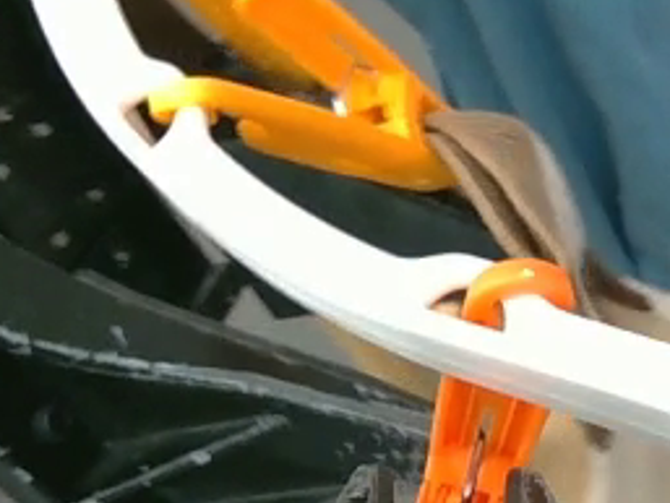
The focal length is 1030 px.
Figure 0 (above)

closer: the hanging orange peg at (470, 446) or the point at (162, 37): hanging orange peg at (470, 446)
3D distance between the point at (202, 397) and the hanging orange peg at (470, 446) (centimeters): 6.3
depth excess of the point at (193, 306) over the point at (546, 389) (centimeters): 13.8
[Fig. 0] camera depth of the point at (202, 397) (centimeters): 18.5
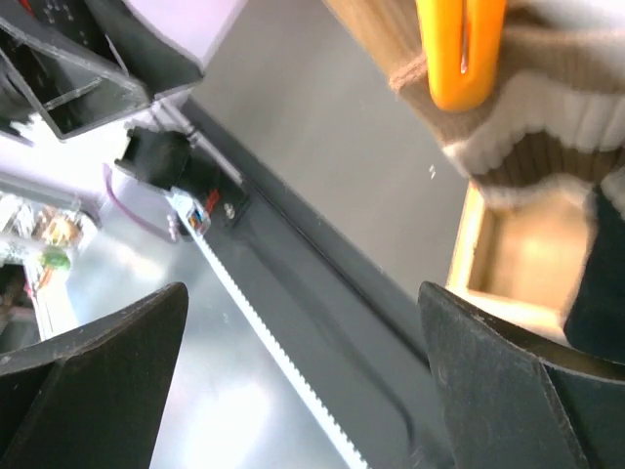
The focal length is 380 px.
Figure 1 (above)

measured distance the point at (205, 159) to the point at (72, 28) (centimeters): 33.3
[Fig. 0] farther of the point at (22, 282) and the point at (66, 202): point at (66, 202)
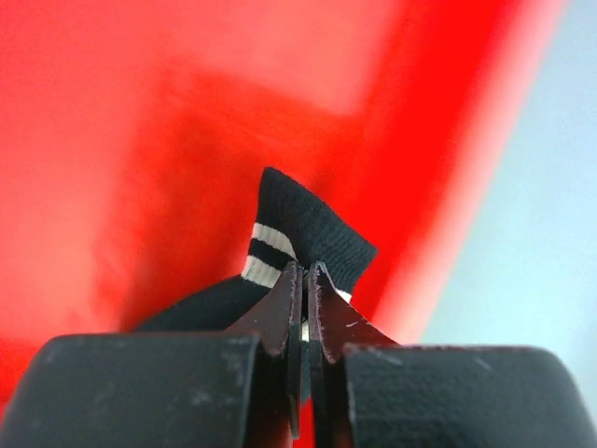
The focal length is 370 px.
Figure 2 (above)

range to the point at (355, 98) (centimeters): 22.0
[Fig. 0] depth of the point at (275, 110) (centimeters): 17.7
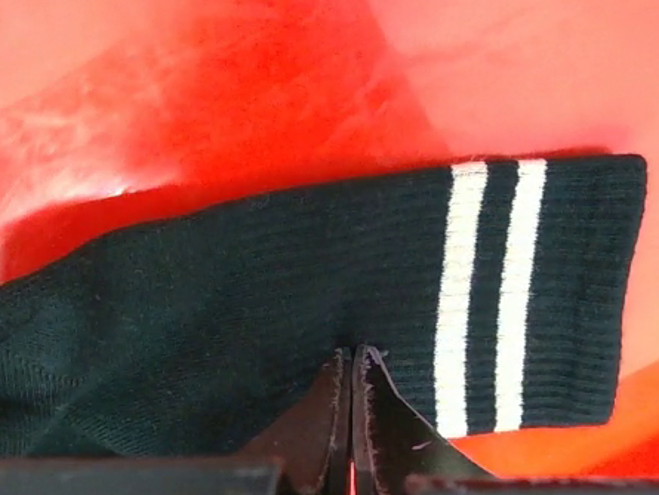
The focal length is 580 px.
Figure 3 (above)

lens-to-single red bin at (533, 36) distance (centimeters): 13.4
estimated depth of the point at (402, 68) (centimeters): 13.1
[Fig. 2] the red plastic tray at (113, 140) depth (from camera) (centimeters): 19.1
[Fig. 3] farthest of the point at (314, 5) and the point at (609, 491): point at (314, 5)
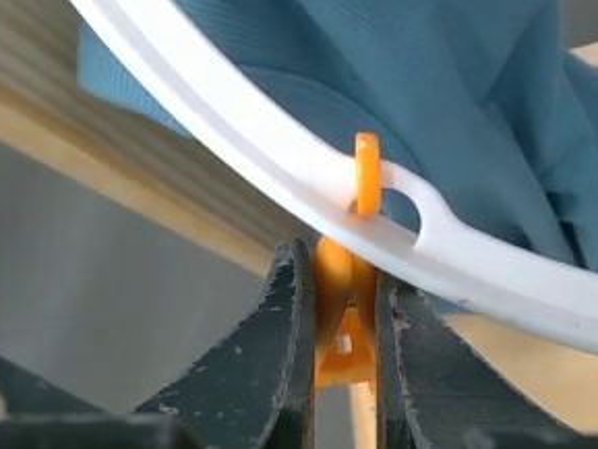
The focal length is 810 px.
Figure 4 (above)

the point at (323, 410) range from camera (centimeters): 8.0
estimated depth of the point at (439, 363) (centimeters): 9.3
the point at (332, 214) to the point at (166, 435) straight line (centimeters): 8.9
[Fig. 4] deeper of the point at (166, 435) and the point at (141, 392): point at (141, 392)
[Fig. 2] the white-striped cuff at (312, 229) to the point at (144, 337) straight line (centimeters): 11.7
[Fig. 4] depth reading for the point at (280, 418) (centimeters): 7.7
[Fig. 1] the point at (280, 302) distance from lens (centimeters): 48.8
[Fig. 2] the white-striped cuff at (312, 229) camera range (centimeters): 14.9
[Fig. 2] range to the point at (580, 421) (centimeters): 3.0
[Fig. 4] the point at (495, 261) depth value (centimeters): 12.2
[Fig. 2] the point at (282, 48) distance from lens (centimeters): 20.4
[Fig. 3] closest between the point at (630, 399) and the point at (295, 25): point at (295, 25)
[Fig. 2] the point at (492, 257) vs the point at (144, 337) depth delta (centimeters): 23.5
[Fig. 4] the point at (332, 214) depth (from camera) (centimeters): 12.4
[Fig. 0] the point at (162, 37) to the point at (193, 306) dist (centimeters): 6.4
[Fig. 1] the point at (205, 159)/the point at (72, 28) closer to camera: point at (72, 28)
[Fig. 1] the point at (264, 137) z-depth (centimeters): 59.3
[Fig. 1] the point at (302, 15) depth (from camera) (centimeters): 60.7
